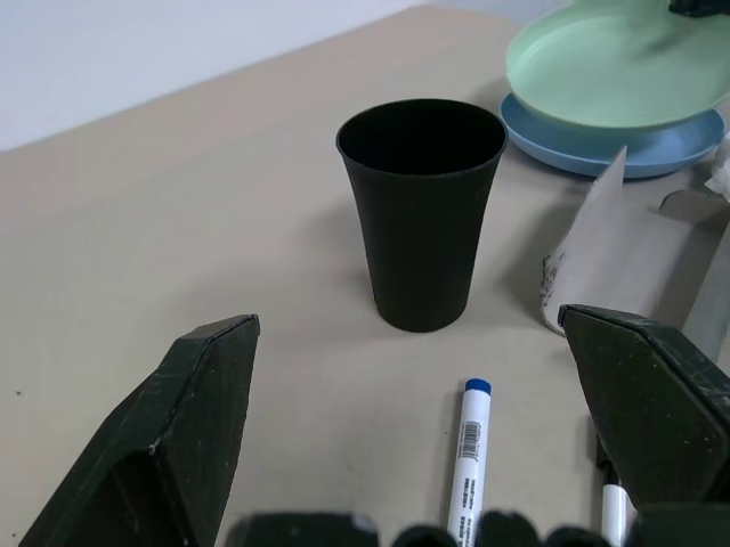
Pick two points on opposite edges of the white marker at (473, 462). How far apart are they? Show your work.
Real span ≈ 1.1 cm
Endpoints: (456, 461), (484, 464)
Span in pixels = √((484 - 456)² + (464 - 461)²) = 28 px
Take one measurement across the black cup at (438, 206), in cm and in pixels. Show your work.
Real span ≈ 11.2 cm
Endpoints: (412, 101), (464, 309)
Span in pixels = √((464 - 412)² + (309 - 101)²) = 214 px
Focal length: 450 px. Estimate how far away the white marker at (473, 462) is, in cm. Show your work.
Depth = focal length × real span / span in pixels = 450 × 1.1 / 28 = 17.7 cm
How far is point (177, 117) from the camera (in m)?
0.468
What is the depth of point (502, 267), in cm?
28.0
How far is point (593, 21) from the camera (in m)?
0.401
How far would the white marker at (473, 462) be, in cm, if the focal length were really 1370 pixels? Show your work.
Depth = focal length × real span / span in pixels = 1370 × 1.1 / 28 = 53.8 cm
